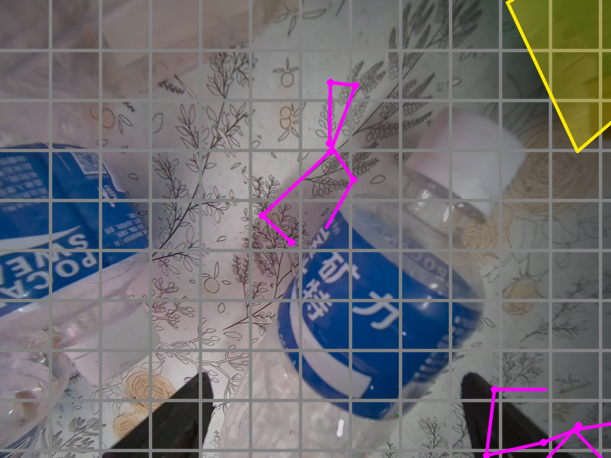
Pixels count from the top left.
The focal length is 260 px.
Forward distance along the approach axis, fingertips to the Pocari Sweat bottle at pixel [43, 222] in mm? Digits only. 25
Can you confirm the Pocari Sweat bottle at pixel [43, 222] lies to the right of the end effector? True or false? false
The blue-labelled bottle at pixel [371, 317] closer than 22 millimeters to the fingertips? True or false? false
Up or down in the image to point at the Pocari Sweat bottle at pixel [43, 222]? up
